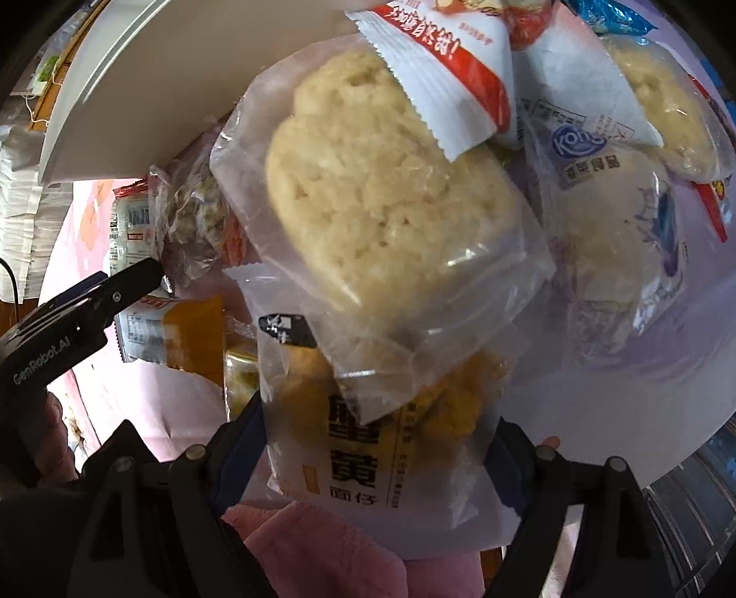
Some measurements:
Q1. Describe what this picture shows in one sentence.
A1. A black gripper is in front of several packaged snacks and bread-like foods in plastic wrappers, piled on a pale surface.

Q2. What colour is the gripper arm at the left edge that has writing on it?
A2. The gripper arm is black.

Q3. What distance separates the surface at <196, 295> from the camera?
A3. 0.133 m

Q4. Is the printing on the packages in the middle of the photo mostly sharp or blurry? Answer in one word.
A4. Sharp

